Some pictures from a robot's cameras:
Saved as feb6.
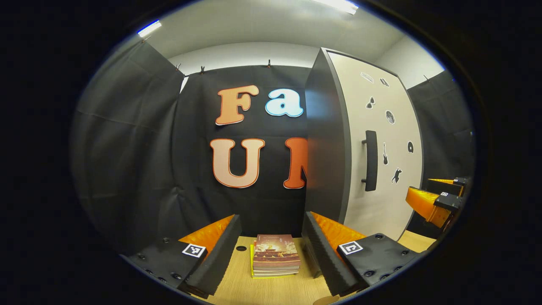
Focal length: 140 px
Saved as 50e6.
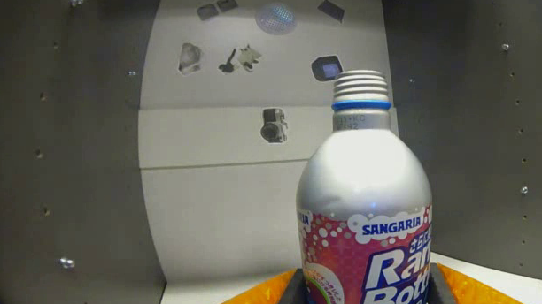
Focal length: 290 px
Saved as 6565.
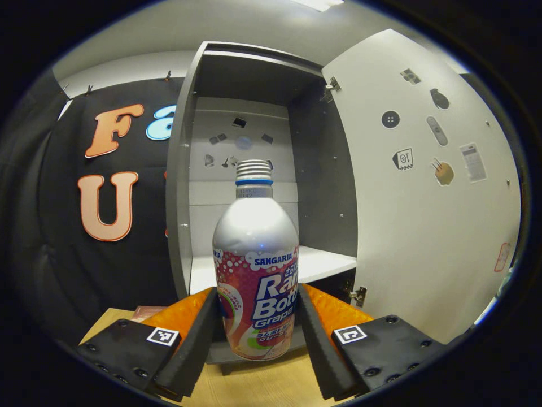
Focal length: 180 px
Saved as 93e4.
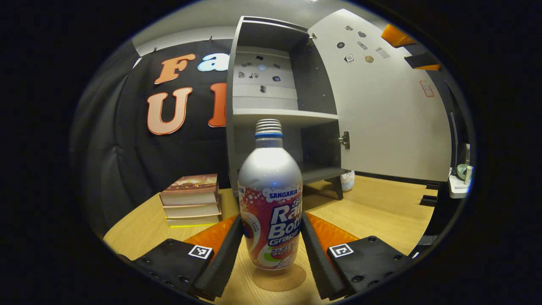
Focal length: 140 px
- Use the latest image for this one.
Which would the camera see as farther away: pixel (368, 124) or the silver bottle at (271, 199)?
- Pixel (368, 124).
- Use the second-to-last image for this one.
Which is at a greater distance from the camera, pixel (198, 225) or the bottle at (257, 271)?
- Pixel (198, 225).
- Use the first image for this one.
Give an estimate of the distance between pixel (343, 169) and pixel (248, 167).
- About 53.3 centimeters.
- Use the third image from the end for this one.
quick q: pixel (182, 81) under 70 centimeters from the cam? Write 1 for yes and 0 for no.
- 1
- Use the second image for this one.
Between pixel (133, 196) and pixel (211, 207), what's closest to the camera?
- Pixel (133, 196).
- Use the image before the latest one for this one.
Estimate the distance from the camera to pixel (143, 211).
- About 55.4 centimeters.
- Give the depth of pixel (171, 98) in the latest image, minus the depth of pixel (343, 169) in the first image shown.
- 30.0 centimeters.
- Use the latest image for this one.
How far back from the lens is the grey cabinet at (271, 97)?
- About 59.9 centimeters.
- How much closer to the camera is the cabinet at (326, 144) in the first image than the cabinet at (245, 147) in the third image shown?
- 18.0 centimeters.
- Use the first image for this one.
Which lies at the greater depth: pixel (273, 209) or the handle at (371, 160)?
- Pixel (273, 209).
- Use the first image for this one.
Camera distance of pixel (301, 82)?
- About 81.2 centimeters.
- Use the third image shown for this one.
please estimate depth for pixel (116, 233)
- About 49.5 centimeters.
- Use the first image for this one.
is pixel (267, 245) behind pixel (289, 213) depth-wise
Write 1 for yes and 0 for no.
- 0
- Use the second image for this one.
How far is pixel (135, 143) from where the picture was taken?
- About 30.2 centimeters.
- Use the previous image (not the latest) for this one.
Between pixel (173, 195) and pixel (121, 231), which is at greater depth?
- Pixel (121, 231).
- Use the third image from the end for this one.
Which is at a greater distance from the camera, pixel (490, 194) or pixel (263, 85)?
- Pixel (263, 85).
